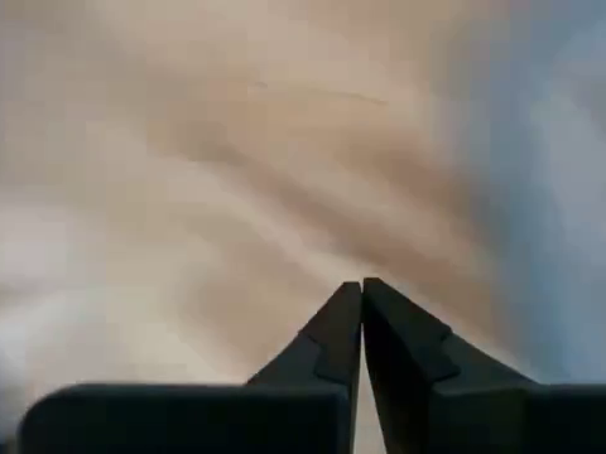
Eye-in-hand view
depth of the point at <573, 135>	0.15m.
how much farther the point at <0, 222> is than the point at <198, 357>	0.12m.
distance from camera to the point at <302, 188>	0.21m.
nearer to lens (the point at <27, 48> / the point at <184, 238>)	The point at <184, 238>.
